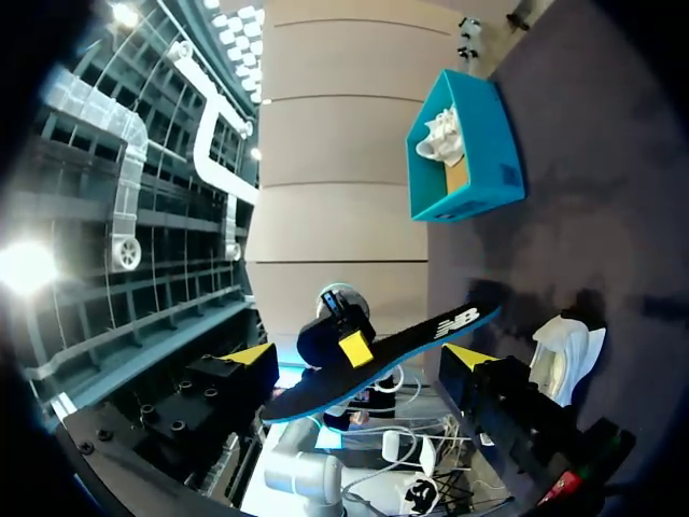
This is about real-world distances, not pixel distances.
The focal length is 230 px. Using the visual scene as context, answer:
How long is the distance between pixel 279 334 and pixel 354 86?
230.8cm

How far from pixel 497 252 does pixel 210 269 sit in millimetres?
7053

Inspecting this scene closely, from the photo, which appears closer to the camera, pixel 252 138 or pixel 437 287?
pixel 437 287

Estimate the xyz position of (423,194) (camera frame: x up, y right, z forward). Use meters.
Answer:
(0.229, 0.208, 0.691)

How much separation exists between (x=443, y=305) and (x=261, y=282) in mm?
1414

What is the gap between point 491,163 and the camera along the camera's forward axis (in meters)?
0.333

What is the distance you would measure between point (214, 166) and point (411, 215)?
5.499 m

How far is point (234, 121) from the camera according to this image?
431.9cm

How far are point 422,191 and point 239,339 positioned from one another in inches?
300.35

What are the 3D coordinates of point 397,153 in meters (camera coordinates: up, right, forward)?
(0.954, 0.328, 1.755)

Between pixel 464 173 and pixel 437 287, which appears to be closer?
pixel 464 173

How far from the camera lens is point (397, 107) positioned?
1.566m

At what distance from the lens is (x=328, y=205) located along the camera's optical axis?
1.782 metres

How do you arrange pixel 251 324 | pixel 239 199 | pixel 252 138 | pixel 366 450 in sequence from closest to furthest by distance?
pixel 366 450 < pixel 252 138 < pixel 239 199 < pixel 251 324

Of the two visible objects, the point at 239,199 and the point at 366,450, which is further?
the point at 239,199

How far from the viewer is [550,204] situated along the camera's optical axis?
11.00 inches

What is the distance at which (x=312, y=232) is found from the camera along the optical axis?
1694mm

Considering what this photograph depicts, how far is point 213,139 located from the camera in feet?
14.180

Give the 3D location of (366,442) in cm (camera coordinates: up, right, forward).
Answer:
(-204.1, 8.2, 203.0)

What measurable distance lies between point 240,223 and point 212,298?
97.52 inches

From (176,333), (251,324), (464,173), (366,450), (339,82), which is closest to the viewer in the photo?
(464,173)

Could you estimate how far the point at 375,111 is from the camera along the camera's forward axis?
5.190 feet

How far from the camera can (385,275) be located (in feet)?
5.586
